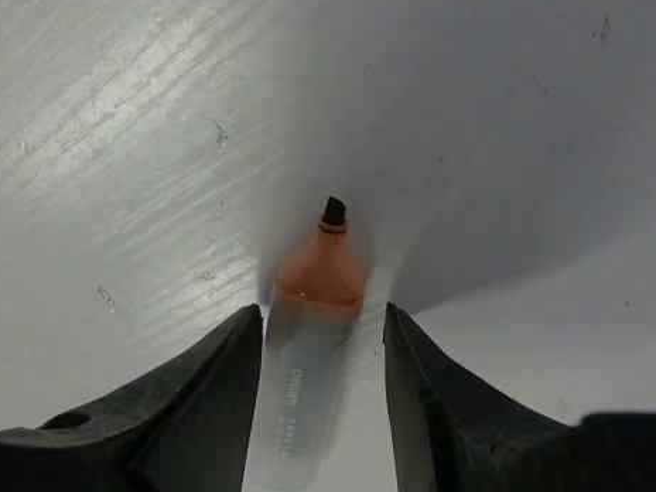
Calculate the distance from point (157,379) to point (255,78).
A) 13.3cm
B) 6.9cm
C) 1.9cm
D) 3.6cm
B
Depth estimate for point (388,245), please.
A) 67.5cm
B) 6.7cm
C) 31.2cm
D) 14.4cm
D
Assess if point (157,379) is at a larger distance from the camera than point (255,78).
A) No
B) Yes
A
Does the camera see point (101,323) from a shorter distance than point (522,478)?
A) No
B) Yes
A
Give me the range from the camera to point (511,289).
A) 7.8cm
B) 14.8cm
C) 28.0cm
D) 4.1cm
B
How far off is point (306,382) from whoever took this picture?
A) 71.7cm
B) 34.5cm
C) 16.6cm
C
